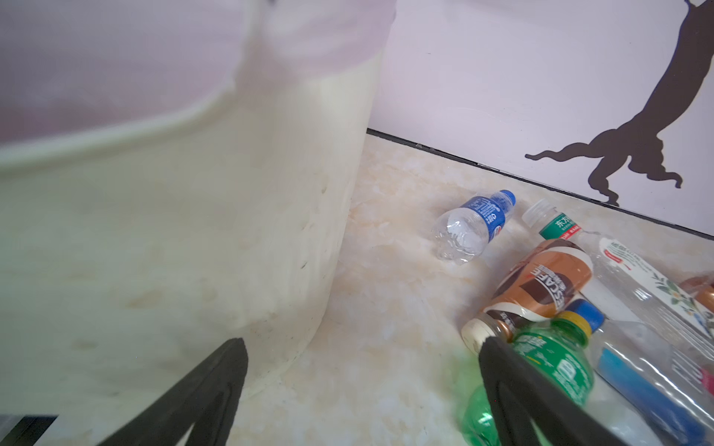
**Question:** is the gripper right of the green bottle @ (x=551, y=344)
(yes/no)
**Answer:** no

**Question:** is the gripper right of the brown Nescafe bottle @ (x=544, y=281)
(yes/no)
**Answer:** no

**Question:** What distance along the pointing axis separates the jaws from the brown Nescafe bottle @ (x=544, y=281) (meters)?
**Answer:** roughly 0.136 m

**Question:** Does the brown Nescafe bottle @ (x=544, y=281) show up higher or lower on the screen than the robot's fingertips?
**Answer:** higher

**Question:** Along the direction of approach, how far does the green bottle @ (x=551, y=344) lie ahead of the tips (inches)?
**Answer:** roughly 3.2 in

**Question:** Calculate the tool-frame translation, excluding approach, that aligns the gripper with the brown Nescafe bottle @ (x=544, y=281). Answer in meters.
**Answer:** right: 0.191 m and down: 0.087 m

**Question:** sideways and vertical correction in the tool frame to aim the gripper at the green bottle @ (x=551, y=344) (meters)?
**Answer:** right: 0.166 m and down: 0.104 m

